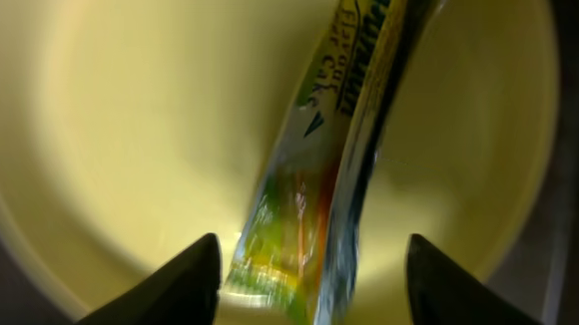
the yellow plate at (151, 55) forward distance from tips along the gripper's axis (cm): 5.6
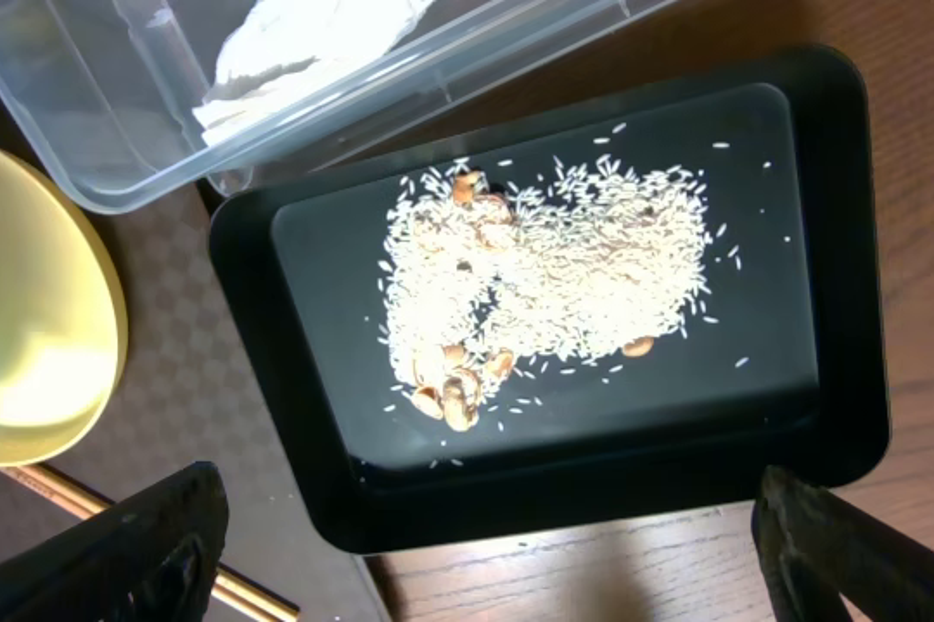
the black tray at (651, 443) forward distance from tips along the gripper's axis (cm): 16.7
